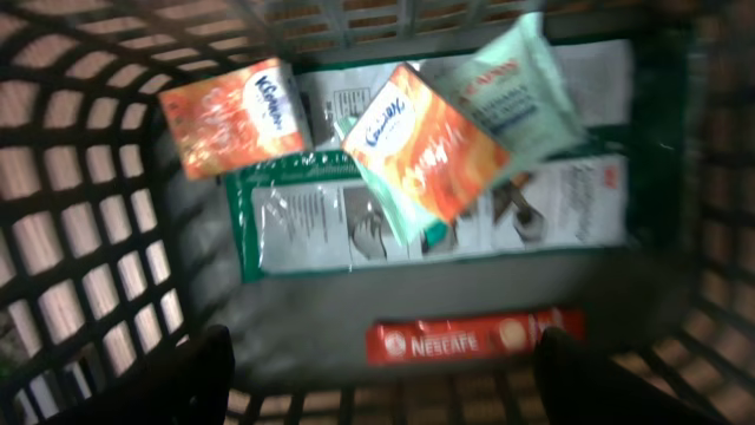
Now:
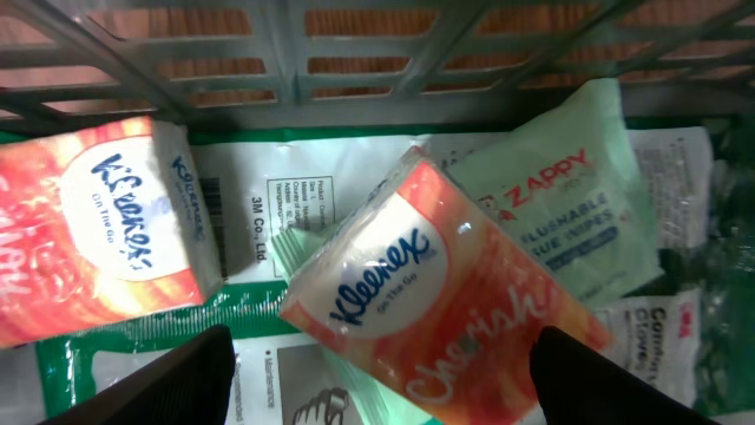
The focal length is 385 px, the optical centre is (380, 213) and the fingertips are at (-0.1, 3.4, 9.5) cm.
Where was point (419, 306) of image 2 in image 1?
[403, 136]
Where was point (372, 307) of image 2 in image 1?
[380, 138]
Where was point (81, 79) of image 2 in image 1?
[244, 43]
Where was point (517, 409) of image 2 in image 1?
[462, 197]
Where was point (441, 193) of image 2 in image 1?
[409, 79]
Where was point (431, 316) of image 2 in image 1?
[409, 142]
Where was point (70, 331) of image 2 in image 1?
[247, 163]
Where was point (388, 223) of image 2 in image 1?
[384, 98]
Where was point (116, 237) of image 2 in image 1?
[266, 116]
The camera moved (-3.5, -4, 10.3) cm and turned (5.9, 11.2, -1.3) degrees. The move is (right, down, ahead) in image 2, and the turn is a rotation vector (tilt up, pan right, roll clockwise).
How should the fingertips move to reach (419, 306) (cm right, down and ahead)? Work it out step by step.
Match in image 1: (403, 136)
Lens distortion: small
Corrected for the turn = (403, 136) rotated by (-5.9, -11.2, 1.3) degrees = (329, 176)
Shift in y = 176 - 306 = -130 px
Pixels from centre = 176 - 213 = -37 px
Depth = (focal length × move down - pixels from centre × move ahead) / shift = (385 × (-4) - (-37) × 10.3) / (-130) = (-1540 - (-381.1)) / (-130) = -1158.9 / (-130) = 8.9 cm
Right of the camera = (x - centre x) × depth / focal length = (419 - 380) × 8.9 / 385 = 0.9 cm
Down from the camera = (y - centre y) × depth / focal length = (306 - 213) × 8.9 / 385 = 2.1 cm
Offset = (right, down, depth) - fingertips = (0.9, 2.1, 8.9) - (-0.1, 3.4, 9.5) = (1.0, -1.3, -0.6) cm
Between the fingers? maybe
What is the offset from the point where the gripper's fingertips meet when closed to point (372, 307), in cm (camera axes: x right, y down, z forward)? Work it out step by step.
Match in image 1: (380, 138)
Lens distortion: small
Corrected for the turn = (380, 138) rotated by (-5.9, -11.2, 1.3) degrees = (306, 177)
Shift in y = 177 - 307 = -130 px
Pixels from centre = 177 - 213 = -36 px
Depth = (focal length × move down - pixels from centre × move ahead) / shift = (385 × (-4) - (-36) × 10.3) / (-130) = (-1540 - (-370.8)) / (-130) = -1169.2 / (-130) = 9.0 cm
Right of the camera = (x - centre x) × depth / focal length = (372 - 380) × 9.0 / 385 = -0.2 cm
Down from the camera = (y - centre y) × depth / focal length = (307 - 213) × 9.0 / 385 = 2.2 cm
Offset = (right, down, depth) - fingertips = (-0.2, 2.2, 9.0) - (-0.1, 3.4, 9.5) = (-0.1, -1.2, -0.5) cm
Between the fingers? maybe
